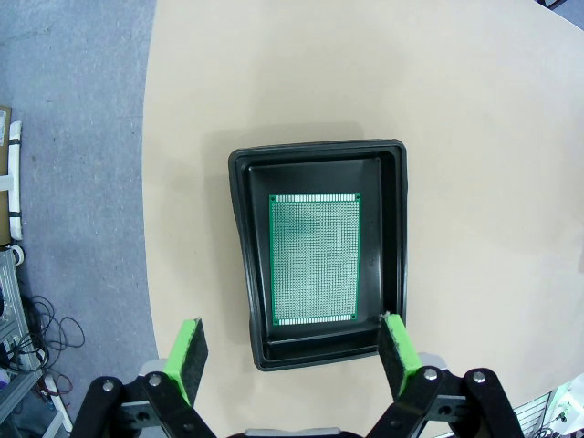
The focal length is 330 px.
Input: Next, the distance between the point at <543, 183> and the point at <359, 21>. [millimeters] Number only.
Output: 278
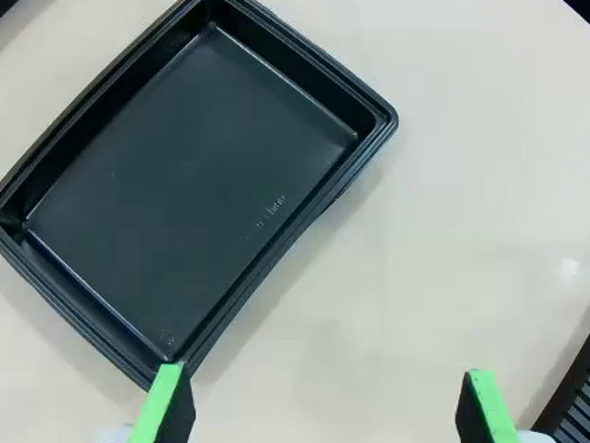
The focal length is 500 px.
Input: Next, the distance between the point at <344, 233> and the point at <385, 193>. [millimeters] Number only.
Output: 34
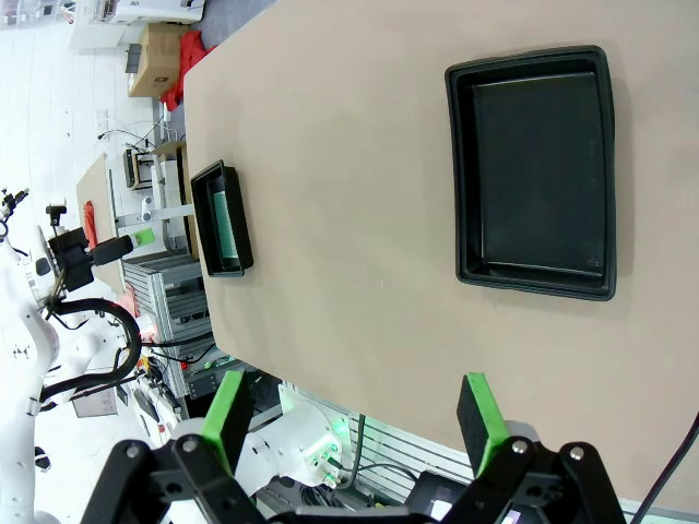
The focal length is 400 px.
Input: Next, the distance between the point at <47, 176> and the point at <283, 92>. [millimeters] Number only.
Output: 2892
